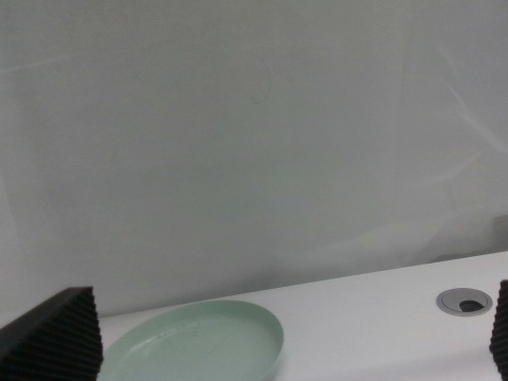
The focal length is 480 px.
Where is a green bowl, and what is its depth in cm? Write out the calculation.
Position in the image: (196, 339)
Edges: (116, 340), (283, 340)
Span in the image = 283 - 116 = 167 px
Physical span: about 18.0 cm
Distance from the camera = focal length * physical span / span in the image = 480 * 18.0 / 167 = 51.7 cm
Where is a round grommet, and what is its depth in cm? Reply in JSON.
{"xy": [465, 302], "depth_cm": 51.0}
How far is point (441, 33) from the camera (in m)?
0.58
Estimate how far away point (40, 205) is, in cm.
57.4
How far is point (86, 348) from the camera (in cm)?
11.3
